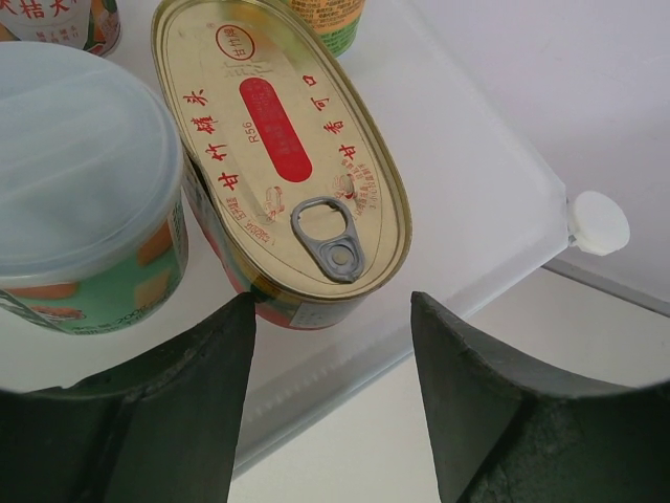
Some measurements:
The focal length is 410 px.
More than 9 in between the camera and pixel (339,277)?
No.
Compute the norm of the vector from the flat oval tin located at (283,157) to the translucent lid located at (84,198). Roughly is fine.
About 3 in.
Does the translucent lid located at (84,198) fall at a range of less than 6 in from the camera?
Yes.
What's the camera depth reading for the flat oval tin located at (283,157)? Roughly is fine.
About 6 in.
Where along the depth axis is pixel (344,263), counting from the camera? Roughly is fine.
About 5 in.
